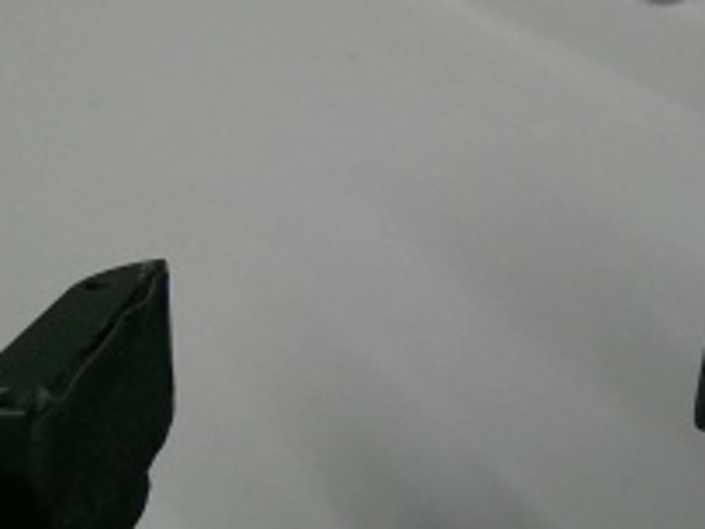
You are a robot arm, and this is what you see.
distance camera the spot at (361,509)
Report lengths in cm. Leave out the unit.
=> 14.8
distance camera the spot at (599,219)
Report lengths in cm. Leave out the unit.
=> 17.9
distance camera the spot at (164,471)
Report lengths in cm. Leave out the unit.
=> 16.2
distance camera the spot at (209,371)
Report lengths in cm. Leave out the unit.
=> 17.5
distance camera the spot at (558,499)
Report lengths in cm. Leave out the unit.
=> 14.2
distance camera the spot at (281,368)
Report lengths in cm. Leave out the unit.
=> 17.1
